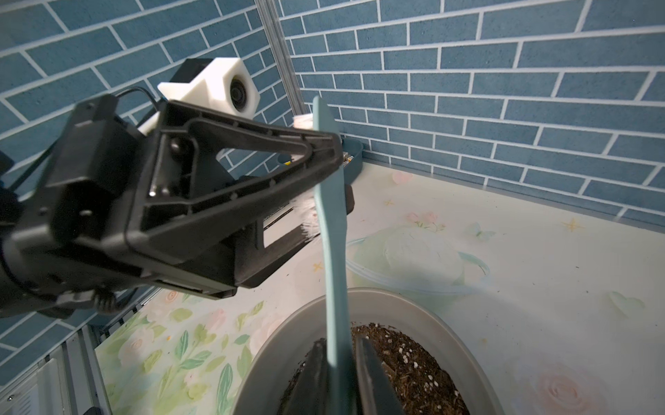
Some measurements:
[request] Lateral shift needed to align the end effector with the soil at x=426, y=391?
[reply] Right by 86 millimeters.
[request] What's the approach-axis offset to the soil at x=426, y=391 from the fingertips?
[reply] 66 millimeters.
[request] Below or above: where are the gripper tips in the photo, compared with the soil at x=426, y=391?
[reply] Above.
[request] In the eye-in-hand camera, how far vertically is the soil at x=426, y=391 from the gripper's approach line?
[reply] Down by 151 millimeters.
